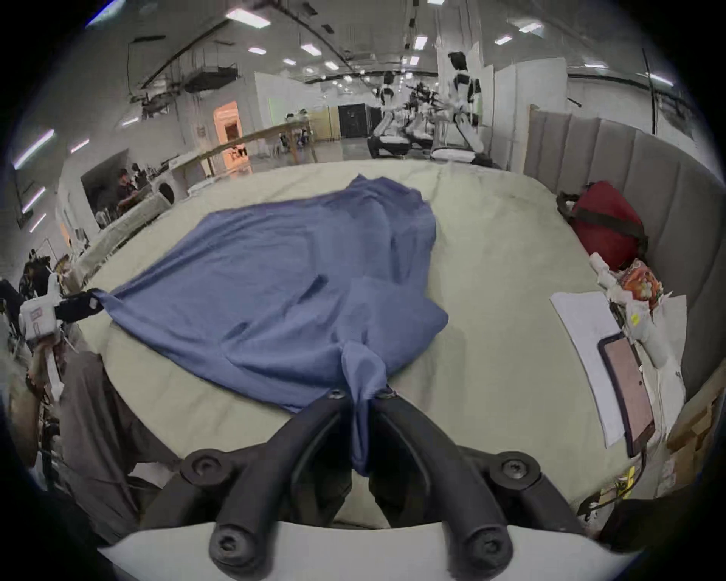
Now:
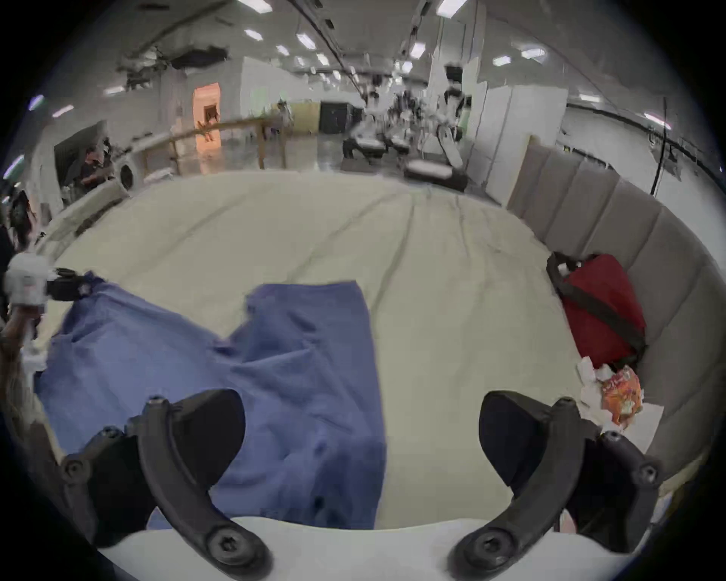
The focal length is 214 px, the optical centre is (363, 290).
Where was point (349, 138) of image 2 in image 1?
[373, 137]
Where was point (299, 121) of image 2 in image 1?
[320, 129]
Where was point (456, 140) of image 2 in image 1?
[474, 125]
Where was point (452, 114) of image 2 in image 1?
[464, 99]
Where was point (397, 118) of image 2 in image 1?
[415, 112]
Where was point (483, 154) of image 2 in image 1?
[502, 136]
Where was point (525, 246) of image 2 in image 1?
[537, 195]
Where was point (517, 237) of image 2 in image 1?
[531, 189]
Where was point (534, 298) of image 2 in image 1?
[545, 221]
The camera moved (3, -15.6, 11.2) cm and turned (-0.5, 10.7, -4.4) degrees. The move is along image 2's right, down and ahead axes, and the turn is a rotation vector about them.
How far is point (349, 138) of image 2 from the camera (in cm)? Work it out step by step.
In image 1: (373, 137)
Lens distortion: too large to triangulate
Depth: about 292.7 cm
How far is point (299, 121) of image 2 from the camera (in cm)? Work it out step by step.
In image 1: (320, 129)
Lens distortion: too large to triangulate
Depth: about 567.8 cm
